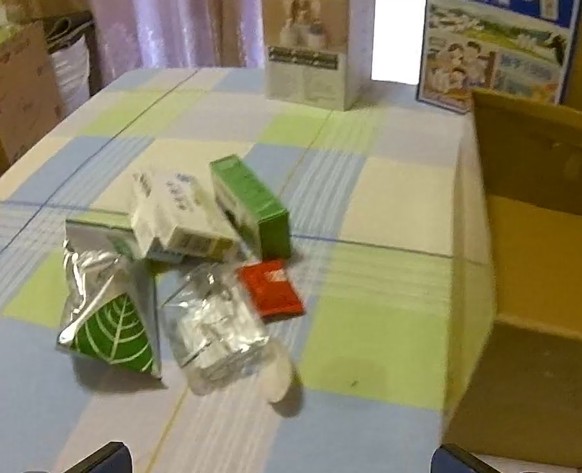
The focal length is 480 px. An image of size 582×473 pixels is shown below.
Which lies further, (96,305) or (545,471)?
(96,305)

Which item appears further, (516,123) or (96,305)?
(516,123)

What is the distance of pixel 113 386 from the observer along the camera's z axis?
0.337 meters

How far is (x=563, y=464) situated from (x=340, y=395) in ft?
0.566

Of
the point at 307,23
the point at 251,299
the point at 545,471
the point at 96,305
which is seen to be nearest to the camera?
the point at 545,471

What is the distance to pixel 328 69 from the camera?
26.10 inches

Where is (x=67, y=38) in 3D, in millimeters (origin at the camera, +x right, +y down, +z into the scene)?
(-744, -714, 1424)

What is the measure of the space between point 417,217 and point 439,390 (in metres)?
0.213

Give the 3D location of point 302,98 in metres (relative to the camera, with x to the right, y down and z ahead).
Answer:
(0.018, -0.211, 0.710)

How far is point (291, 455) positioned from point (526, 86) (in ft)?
1.923

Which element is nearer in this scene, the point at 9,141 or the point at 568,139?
the point at 568,139

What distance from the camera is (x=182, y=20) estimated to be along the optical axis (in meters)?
1.568

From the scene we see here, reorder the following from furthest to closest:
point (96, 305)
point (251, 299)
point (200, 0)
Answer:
point (200, 0)
point (251, 299)
point (96, 305)

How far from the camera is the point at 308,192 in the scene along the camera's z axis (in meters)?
0.531

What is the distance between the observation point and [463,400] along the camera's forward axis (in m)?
0.254

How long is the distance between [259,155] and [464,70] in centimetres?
33.5

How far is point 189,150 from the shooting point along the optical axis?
619 millimetres

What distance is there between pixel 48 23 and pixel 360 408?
1.754m

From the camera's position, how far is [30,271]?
17.66 inches

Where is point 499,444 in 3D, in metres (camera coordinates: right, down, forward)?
(0.138, 0.130, 0.270)

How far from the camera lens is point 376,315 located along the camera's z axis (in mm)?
390

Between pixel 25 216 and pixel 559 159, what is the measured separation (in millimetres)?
620

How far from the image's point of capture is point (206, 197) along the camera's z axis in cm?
48.0
